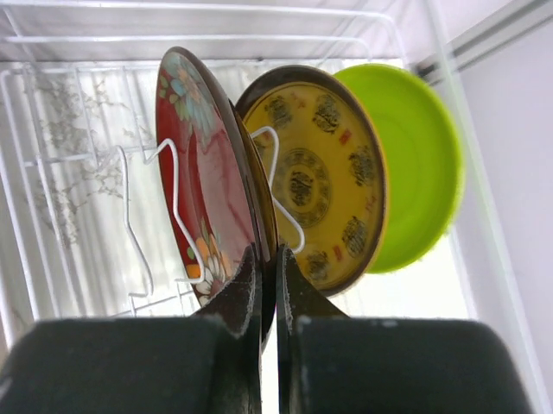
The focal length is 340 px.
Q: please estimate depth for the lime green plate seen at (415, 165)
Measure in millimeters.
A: Around 220 mm.
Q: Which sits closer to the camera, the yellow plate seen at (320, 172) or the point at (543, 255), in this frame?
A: The yellow plate seen at (320, 172) is in front.
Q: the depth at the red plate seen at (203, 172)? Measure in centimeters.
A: 18.7 cm or so.
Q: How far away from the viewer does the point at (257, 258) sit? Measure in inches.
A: It's 4.9 in away.
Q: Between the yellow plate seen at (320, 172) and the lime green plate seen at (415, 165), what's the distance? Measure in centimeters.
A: Straight line: 6.4 cm.
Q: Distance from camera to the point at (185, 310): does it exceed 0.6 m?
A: no
